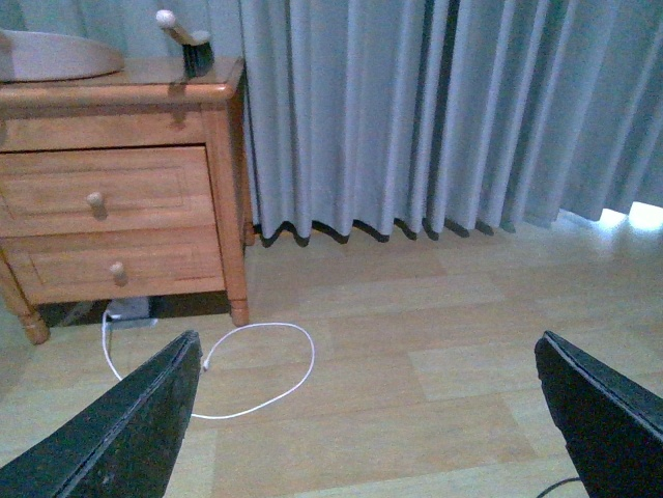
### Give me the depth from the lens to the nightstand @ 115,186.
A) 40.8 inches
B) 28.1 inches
B) 28.1 inches

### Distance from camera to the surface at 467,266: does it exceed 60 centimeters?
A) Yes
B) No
A) Yes

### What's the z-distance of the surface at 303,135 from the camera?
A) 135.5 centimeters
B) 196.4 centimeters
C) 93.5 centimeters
C) 93.5 centimeters

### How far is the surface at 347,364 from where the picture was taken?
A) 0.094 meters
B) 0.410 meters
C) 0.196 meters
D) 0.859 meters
D) 0.859 meters

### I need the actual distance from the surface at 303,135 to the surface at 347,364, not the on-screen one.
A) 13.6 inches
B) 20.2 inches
B) 20.2 inches

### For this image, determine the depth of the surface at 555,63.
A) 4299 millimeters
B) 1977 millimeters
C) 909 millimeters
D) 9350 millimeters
C) 909 millimeters

